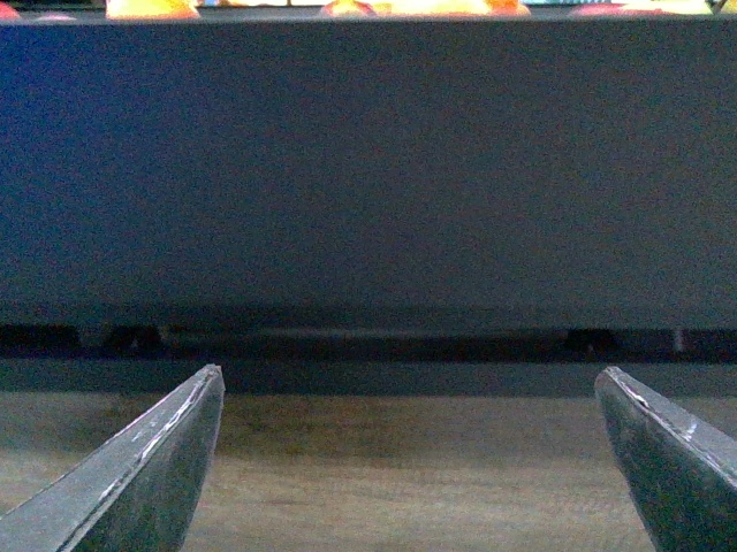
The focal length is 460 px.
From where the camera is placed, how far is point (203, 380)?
92 mm

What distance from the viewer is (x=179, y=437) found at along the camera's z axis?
0.080m

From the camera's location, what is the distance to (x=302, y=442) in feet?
1.389

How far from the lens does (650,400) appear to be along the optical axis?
0.085m

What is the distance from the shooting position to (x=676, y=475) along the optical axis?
0.255 ft

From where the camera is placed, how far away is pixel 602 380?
10.1 centimetres

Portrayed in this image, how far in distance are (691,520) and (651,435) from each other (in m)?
0.014

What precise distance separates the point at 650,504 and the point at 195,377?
0.091m

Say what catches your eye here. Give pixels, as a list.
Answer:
- wooden floor (403, 483)

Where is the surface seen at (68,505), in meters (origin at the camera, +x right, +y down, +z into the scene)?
(-0.040, 0.030, 0.061)

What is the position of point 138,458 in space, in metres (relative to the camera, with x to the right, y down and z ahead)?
(-0.035, 0.027, 0.070)

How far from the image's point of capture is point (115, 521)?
6.5 centimetres

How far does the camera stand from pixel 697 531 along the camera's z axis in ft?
0.244
